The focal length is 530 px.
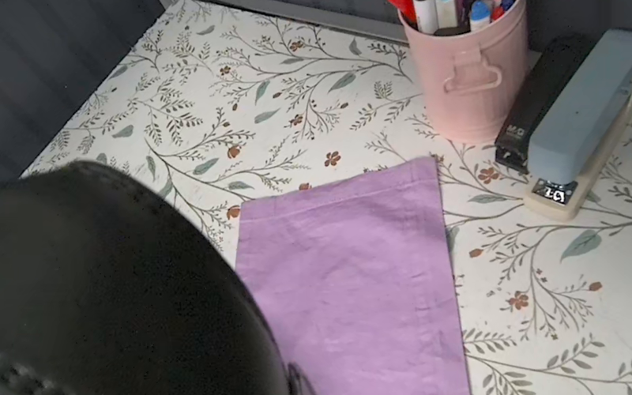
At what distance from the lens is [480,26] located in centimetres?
37.0

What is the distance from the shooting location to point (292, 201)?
49.8cm

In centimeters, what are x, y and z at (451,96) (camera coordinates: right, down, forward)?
(10.7, -7.4, 41.8)

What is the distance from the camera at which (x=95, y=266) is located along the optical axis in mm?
83

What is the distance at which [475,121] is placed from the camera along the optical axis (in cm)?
43.3

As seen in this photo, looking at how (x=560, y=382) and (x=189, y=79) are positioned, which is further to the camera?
(x=189, y=79)

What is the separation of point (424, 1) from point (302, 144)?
0.653ft

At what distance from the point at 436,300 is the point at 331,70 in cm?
27.7

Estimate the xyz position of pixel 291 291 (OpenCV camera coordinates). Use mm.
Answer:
(-20, 73, 446)

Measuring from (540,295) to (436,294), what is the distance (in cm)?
7.3

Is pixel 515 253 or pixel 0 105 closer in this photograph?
pixel 515 253

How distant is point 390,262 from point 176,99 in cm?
35.9

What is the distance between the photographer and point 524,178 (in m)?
0.425

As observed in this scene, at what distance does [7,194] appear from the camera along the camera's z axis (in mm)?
85

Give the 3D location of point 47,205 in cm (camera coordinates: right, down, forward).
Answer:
(-4.3, 0.1, 8.6)

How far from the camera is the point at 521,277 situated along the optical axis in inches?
15.13

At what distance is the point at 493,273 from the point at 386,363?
101 millimetres

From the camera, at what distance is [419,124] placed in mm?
492

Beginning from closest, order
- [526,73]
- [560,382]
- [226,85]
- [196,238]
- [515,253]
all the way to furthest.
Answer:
1. [196,238]
2. [560,382]
3. [515,253]
4. [526,73]
5. [226,85]

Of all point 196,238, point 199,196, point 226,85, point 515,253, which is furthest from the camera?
point 226,85

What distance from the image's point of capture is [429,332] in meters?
0.386

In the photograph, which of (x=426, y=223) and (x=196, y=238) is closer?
(x=196, y=238)

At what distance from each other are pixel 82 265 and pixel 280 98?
0.512 m
